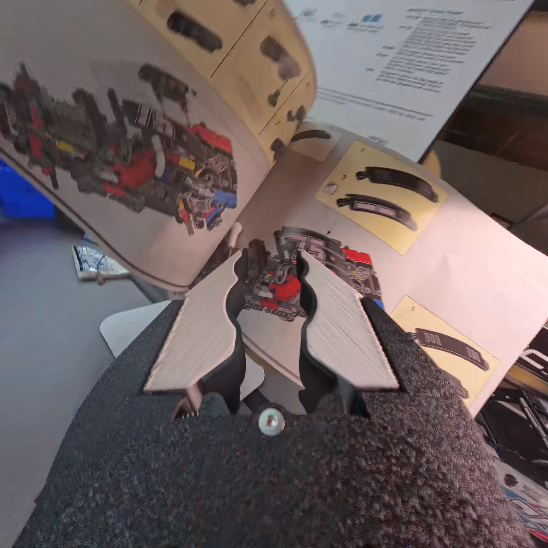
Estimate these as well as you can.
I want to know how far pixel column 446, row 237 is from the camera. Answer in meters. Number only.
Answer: 0.173
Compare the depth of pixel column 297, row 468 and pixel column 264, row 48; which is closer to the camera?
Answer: pixel column 297, row 468
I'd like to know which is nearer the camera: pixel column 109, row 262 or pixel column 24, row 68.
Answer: pixel column 24, row 68
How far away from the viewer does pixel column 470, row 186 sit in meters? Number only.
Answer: 3.079
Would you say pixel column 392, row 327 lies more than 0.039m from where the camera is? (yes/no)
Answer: Yes.
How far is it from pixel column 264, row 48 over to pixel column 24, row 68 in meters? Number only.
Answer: 0.149
